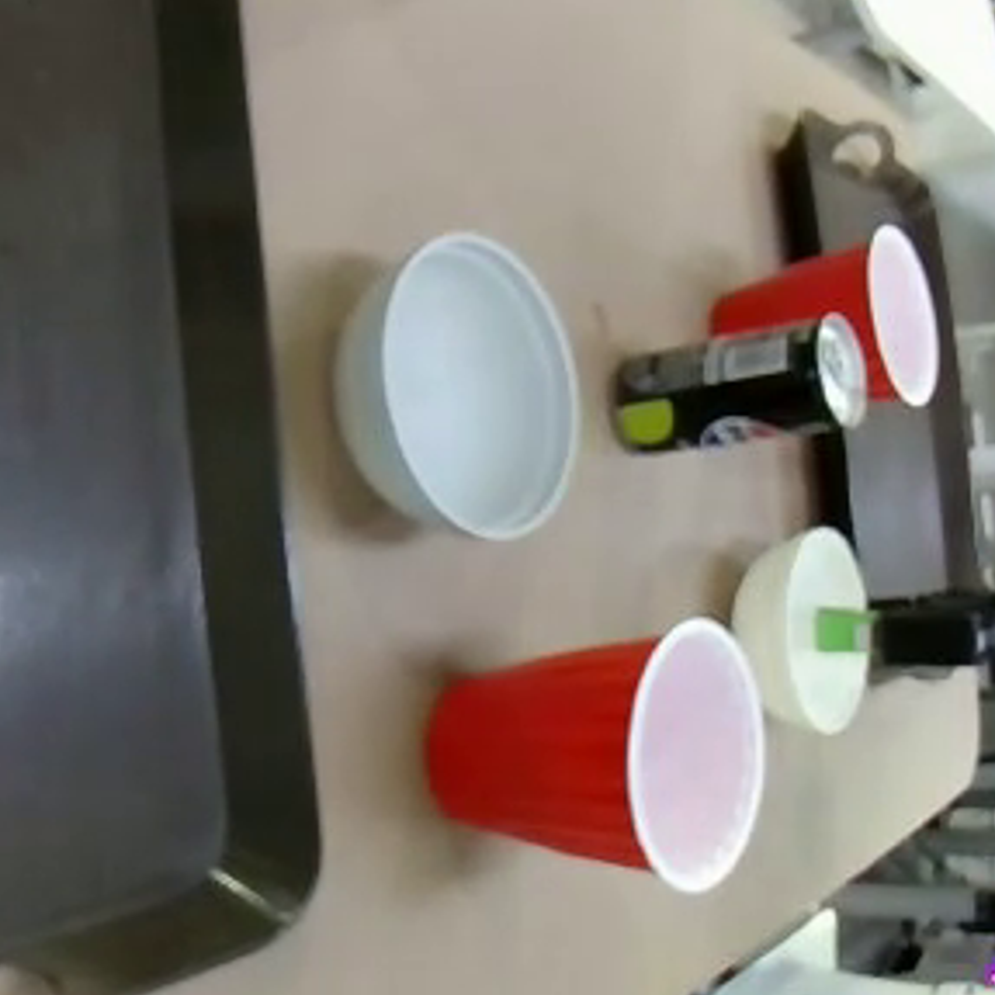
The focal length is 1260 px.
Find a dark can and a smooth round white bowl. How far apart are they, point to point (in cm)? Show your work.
Dark can: pixel (792, 379), depth ≈ 52.0 cm
Smooth round white bowl: pixel (806, 577), depth ≈ 67.0 cm
Gap in the image plane ≈ 10.2 cm
Depth gap = 67.0 - 52.0 = 15.0 cm
Distance = sqrt(gap in the image plane^2 + depth gap^2) = sqrt(10.2^2 + 15.0^2) = 18.1 cm
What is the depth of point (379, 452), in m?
0.440
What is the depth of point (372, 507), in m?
0.482
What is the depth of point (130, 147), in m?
0.399
